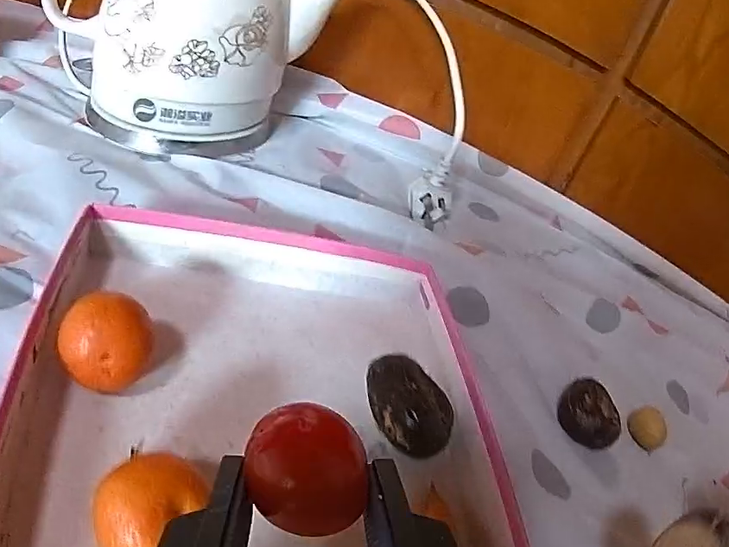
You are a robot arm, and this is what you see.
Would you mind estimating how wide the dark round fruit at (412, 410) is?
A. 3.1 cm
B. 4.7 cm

B.

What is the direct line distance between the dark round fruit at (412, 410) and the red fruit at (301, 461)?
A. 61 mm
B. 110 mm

B.

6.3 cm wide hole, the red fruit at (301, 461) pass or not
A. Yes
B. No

A.

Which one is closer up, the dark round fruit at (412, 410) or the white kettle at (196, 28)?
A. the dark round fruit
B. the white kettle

A.

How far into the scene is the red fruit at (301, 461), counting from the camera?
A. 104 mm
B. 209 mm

A.

